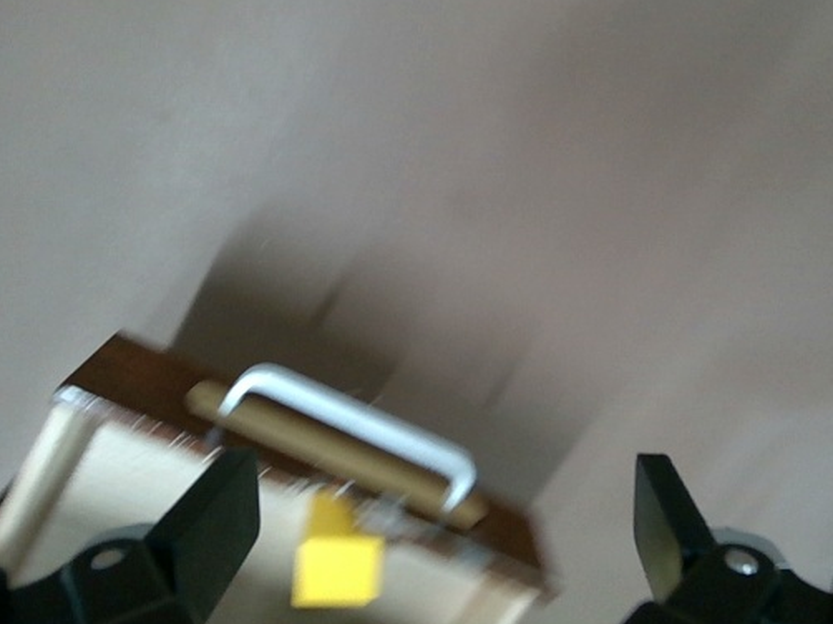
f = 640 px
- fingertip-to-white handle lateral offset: Left by 0.097m
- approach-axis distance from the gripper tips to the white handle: 0.239m
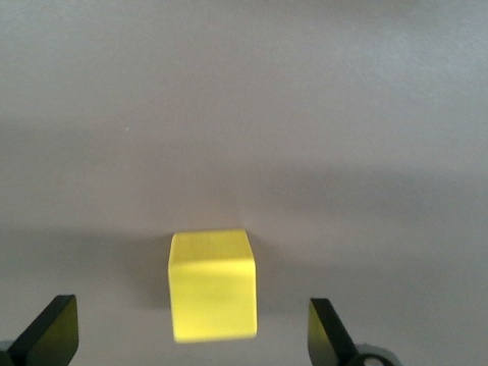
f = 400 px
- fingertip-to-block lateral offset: Right by 0.005m
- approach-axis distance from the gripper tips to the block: 0.065m
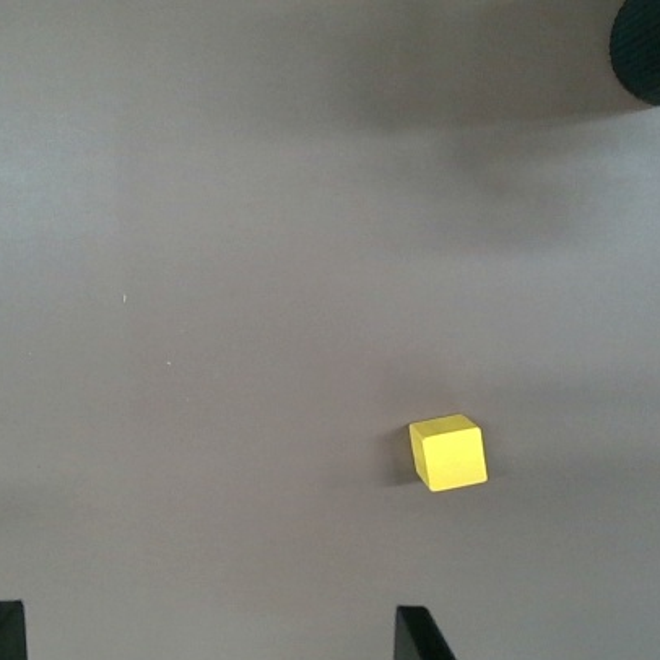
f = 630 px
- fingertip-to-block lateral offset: Right by 0.172m
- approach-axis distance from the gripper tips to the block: 0.360m
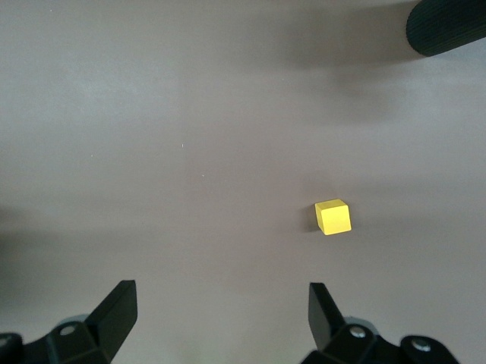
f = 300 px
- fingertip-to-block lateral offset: Right by 0.173m
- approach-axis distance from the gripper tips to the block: 0.361m
